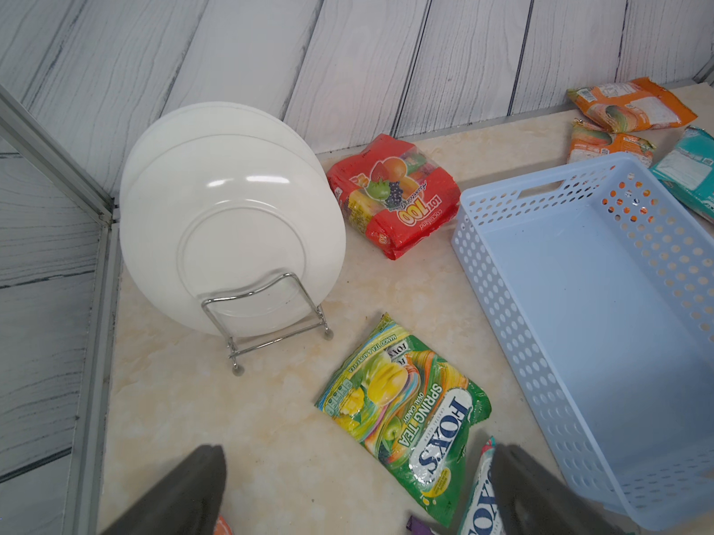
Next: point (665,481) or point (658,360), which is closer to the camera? point (665,481)
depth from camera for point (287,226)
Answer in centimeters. 26.3 centimetres
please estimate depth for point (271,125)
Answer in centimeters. 25.7 centimetres
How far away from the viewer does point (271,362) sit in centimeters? 35.1 centimetres
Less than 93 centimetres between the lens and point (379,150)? yes
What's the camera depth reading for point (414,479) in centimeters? 28.7 centimetres
